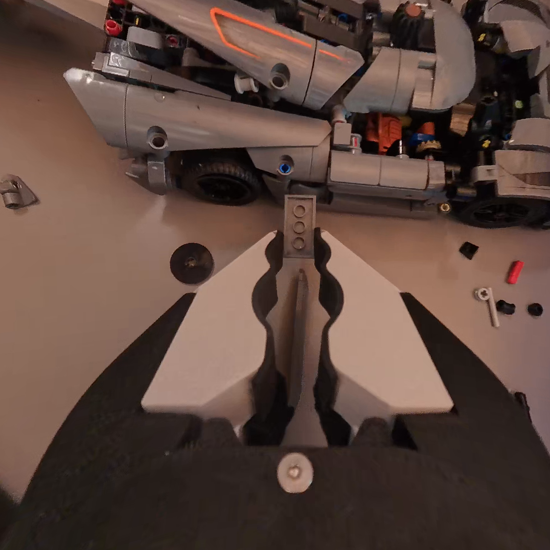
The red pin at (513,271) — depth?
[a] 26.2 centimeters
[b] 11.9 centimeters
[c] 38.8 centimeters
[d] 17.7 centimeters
d
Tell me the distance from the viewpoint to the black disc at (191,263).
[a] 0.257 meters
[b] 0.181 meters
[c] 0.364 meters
b
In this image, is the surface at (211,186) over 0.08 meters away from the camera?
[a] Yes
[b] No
a
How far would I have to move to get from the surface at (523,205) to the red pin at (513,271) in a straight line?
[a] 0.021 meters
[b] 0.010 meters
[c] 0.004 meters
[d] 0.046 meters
d
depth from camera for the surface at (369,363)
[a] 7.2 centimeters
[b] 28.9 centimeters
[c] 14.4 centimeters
a
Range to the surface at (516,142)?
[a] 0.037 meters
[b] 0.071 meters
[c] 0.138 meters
c
